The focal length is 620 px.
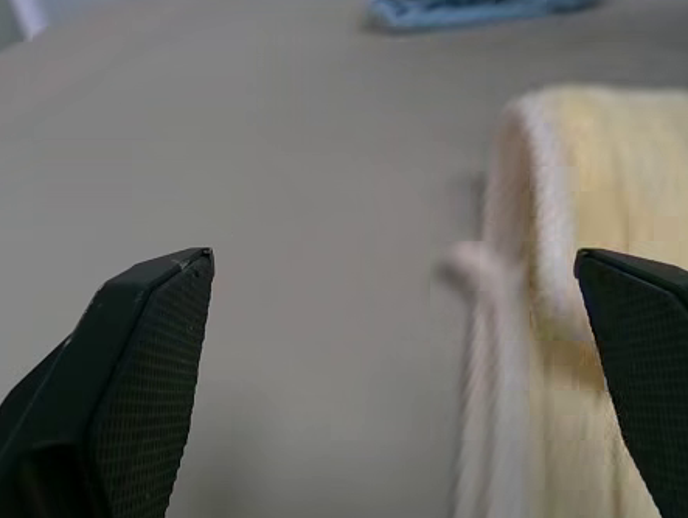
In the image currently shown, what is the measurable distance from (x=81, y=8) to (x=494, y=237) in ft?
2.868

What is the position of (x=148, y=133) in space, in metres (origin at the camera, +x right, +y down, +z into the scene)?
(-0.114, -0.073, 0.349)

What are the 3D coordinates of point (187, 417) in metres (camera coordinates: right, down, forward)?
(-0.022, 0.023, 0.088)

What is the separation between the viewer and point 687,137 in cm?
19.3

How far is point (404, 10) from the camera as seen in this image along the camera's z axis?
1.340ft

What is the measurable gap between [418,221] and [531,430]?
0.098m

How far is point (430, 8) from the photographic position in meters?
0.405

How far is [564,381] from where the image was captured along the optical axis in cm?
15.0

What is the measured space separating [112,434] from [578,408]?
0.112 m

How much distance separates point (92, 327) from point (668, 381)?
2.80 inches

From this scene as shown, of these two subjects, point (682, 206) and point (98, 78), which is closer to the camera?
point (682, 206)

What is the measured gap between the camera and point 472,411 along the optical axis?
0.152 metres

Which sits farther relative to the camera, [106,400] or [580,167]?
[580,167]

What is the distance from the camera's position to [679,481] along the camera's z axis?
0.077 meters

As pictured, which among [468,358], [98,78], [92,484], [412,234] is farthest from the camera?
[98,78]

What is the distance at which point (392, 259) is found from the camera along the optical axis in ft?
0.683

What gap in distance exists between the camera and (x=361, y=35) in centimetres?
43.4

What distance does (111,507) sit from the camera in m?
0.064

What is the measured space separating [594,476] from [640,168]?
0.098 metres

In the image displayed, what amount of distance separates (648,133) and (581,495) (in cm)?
12.1

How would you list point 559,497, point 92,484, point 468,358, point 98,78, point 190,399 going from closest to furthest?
1. point 92,484
2. point 190,399
3. point 559,497
4. point 468,358
5. point 98,78

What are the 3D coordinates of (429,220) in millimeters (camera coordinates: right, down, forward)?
(31, -14, 221)

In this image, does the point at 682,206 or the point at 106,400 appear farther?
the point at 682,206
